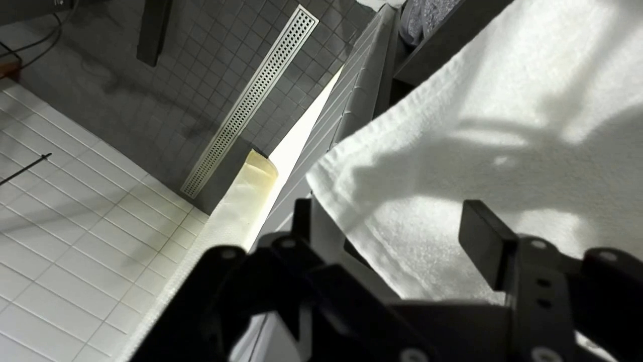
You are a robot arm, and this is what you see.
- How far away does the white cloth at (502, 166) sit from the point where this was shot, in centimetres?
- 17.7 centimetres.
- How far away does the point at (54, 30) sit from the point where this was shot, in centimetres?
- 130.1 centimetres.
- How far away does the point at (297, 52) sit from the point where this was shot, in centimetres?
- 116.2 centimetres.
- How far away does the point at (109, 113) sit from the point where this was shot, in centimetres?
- 147.4 centimetres.
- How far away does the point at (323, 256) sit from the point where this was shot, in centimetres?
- 23.9 centimetres.
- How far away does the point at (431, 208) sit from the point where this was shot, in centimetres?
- 19.1 centimetres.
